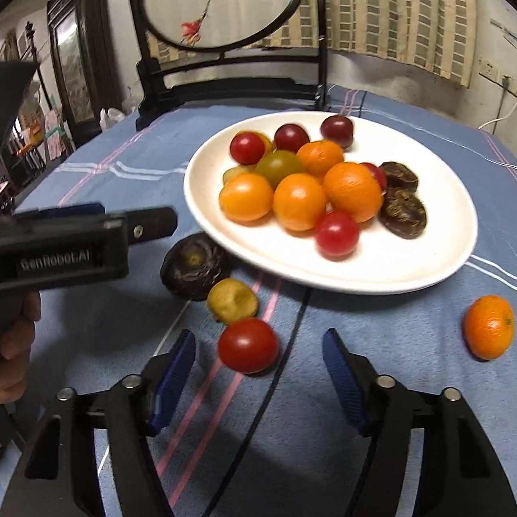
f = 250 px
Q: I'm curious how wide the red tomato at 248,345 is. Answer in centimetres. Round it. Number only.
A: 3
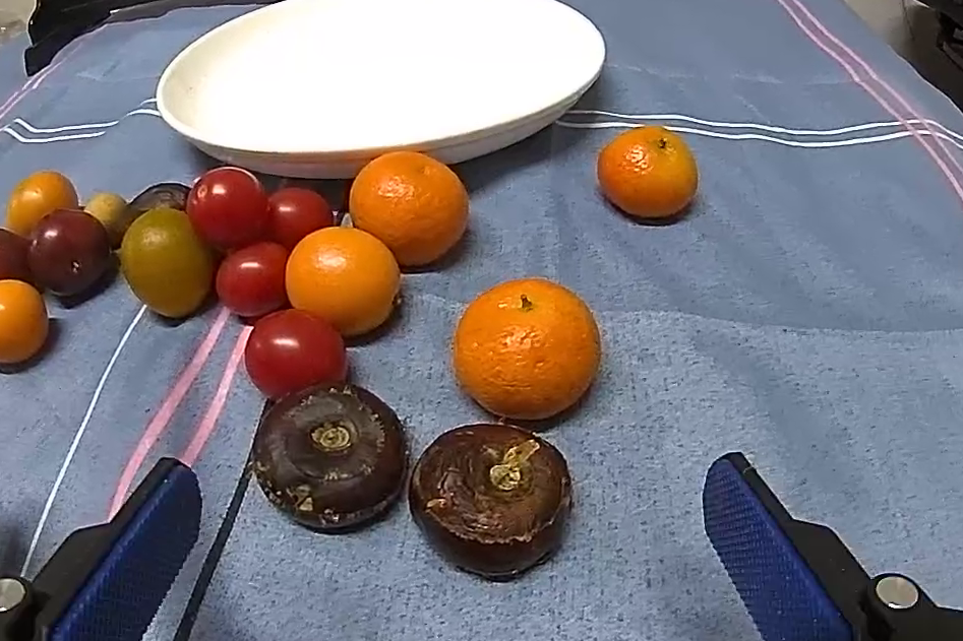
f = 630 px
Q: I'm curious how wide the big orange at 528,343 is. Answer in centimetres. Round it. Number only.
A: 4
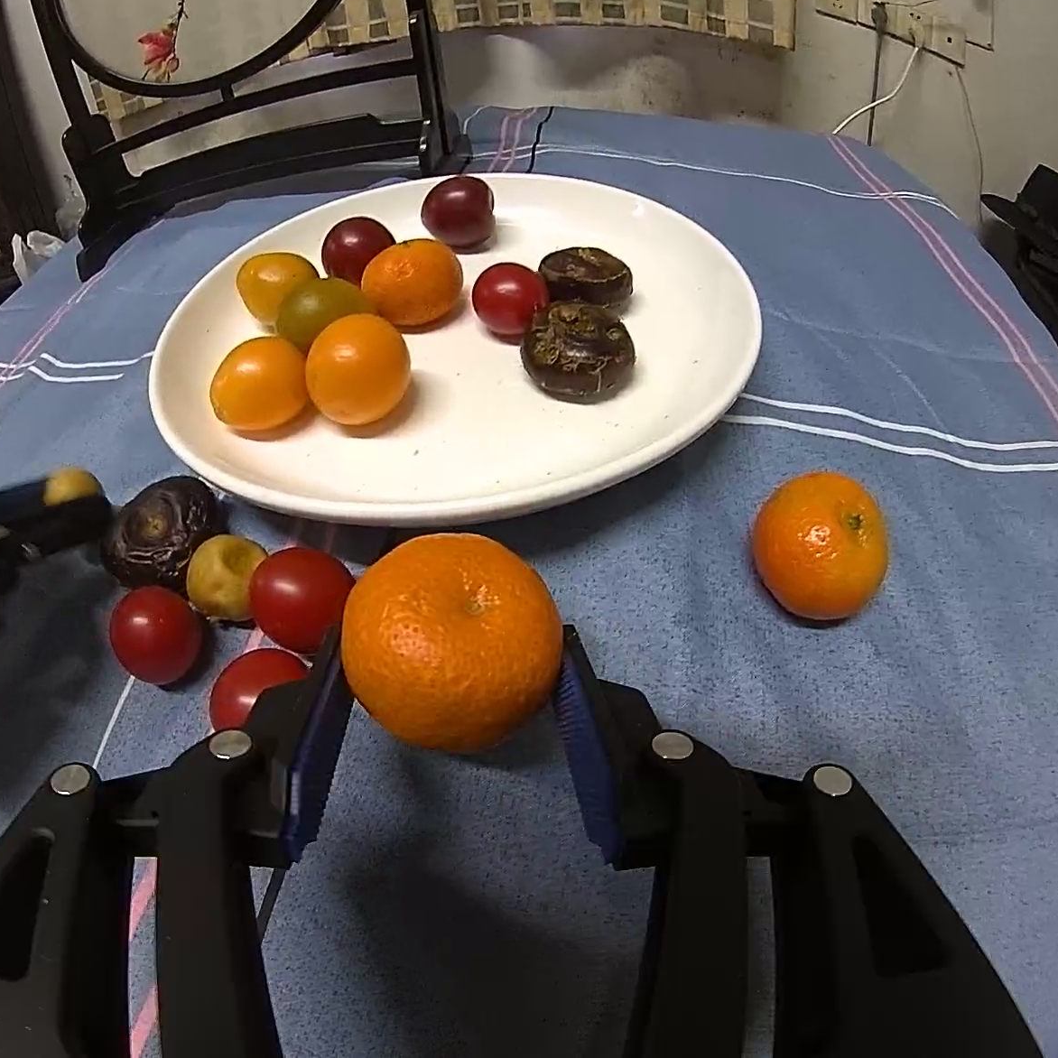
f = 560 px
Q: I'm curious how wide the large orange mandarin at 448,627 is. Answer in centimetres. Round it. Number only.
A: 4
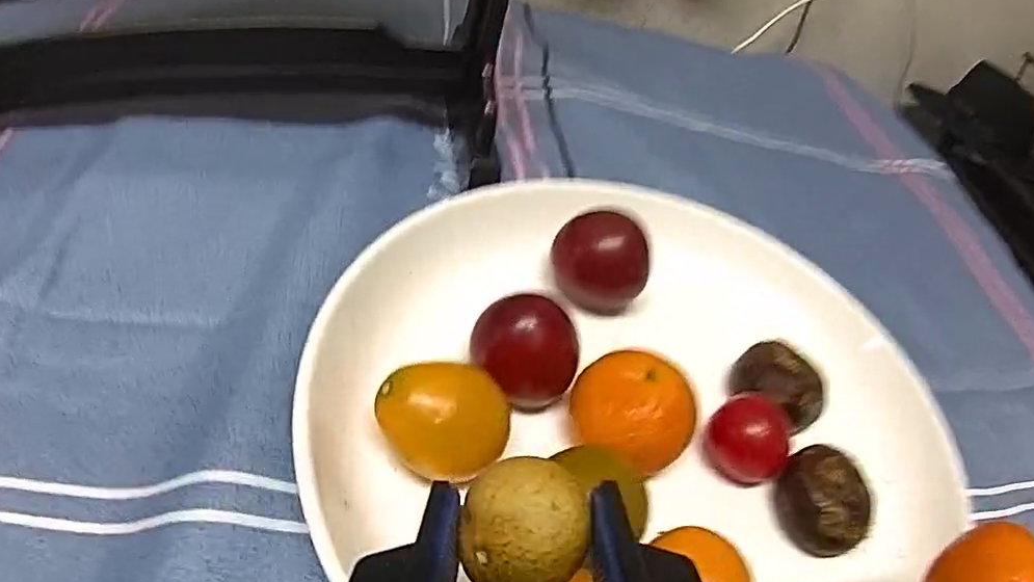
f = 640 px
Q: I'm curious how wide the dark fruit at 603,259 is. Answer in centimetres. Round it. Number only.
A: 4
